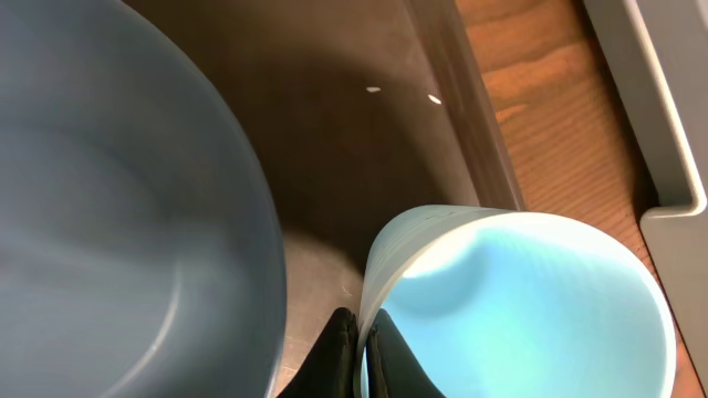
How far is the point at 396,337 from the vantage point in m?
0.075

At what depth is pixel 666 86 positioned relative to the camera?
162 mm

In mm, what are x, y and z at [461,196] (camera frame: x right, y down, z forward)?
(52, -2, 177)

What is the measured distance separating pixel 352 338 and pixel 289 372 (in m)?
0.099

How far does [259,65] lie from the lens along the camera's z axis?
0.157 metres

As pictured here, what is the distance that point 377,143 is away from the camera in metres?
0.168

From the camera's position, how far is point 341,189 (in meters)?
0.165

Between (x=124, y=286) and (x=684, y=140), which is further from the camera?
(x=684, y=140)

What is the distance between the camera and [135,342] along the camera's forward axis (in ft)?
0.476

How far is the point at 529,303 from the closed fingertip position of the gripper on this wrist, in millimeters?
63

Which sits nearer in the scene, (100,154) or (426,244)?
(426,244)

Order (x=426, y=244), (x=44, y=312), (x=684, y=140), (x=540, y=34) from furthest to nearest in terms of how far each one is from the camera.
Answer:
(x=540, y=34), (x=684, y=140), (x=44, y=312), (x=426, y=244)

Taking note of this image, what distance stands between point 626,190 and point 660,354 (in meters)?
0.148

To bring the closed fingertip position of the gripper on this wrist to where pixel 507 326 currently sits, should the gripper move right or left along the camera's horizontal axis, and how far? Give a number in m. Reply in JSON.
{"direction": "right", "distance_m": 0.054}

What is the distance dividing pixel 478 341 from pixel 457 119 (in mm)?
100

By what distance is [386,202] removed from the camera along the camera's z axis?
0.169 m

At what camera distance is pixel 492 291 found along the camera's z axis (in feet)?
0.445

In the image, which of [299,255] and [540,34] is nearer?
[299,255]

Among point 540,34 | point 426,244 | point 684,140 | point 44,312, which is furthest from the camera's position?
point 540,34

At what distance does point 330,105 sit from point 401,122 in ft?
0.112

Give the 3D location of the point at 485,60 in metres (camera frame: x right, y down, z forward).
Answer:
(0.066, -0.072, 0.183)

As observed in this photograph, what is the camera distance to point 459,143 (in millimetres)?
176

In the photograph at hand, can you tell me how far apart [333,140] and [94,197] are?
0.100 metres

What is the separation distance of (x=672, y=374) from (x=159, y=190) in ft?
0.569

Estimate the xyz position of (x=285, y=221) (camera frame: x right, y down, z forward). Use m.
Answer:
(-0.031, 0.010, 0.159)

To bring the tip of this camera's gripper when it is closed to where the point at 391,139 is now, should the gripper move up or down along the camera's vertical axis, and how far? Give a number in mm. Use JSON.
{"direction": "up", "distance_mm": 62}

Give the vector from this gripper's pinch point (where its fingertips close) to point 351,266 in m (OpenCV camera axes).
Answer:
(-0.002, -0.003, 0.070)
